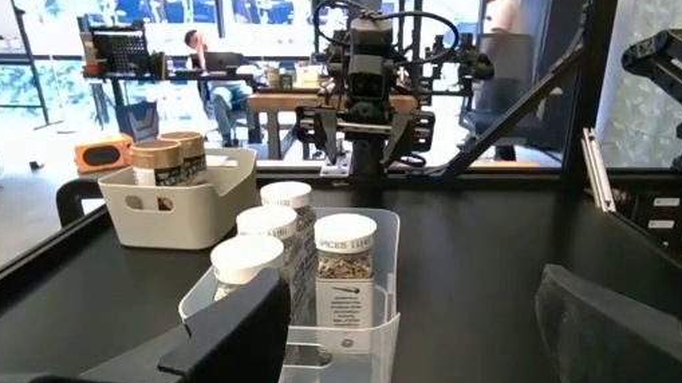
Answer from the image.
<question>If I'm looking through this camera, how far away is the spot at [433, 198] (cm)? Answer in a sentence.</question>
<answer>The z-distance from the camera to the spot at [433, 198] is 66.1 cm.</answer>
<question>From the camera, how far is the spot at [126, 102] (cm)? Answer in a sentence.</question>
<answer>In this image, the depth of the spot at [126, 102] is roughly 326.4 cm.</answer>
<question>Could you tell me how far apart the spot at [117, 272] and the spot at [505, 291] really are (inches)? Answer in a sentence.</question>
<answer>The spot at [117, 272] and the spot at [505, 291] sit about 15.9 in from each other.</answer>
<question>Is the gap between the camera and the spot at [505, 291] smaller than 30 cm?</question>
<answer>no</answer>
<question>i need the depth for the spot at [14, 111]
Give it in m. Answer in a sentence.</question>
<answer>Seen from the camera, the spot at [14, 111] lies at a depth of 3.589 m.</answer>
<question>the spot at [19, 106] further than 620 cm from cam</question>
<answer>no</answer>
